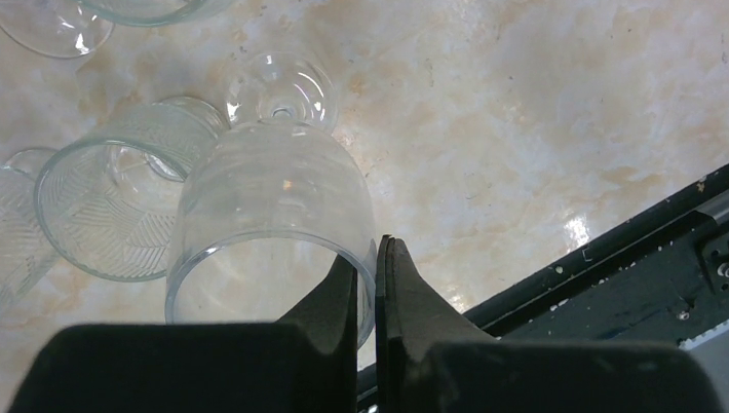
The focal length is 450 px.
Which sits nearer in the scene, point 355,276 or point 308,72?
point 355,276

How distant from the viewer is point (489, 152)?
315 millimetres

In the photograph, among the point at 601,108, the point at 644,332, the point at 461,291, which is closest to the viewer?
the point at 601,108

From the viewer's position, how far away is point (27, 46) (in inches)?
10.09

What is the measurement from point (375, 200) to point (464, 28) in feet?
0.43

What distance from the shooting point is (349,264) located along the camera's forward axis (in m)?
0.12

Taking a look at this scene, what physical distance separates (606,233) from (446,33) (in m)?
0.21

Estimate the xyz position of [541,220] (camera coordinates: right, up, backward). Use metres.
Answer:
(0.139, -0.011, -0.343)

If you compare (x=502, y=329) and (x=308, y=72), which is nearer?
(x=308, y=72)

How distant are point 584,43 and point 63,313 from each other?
1.373 ft

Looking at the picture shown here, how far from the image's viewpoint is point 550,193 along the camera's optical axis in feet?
1.10

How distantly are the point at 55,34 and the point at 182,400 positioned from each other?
30.0cm

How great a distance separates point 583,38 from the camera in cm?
28.8

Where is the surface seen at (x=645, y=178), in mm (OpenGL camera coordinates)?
(219, 22, -338)

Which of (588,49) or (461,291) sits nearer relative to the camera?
(588,49)

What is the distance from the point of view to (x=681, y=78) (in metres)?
0.31

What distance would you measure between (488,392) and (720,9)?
378 millimetres

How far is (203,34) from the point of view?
0.866 ft

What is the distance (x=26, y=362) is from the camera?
1.138 ft

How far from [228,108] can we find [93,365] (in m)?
0.27

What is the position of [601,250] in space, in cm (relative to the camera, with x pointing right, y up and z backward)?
(19.9, -3.7, -36.7)

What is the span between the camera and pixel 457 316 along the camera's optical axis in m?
0.08

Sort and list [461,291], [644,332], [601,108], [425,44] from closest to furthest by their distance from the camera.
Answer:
1. [425,44]
2. [601,108]
3. [461,291]
4. [644,332]
